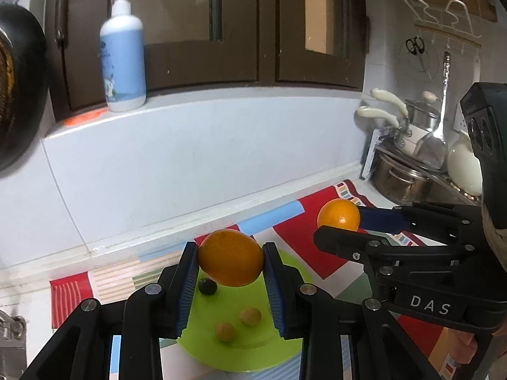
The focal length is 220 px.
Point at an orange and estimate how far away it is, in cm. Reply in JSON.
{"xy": [231, 258], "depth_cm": 10.2}
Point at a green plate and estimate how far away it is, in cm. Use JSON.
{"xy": [257, 347], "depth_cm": 22.6}
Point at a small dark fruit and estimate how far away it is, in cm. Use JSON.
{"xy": [207, 286], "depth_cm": 29.3}
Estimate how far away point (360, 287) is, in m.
0.294
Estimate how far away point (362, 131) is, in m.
0.515
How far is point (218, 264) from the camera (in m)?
0.101
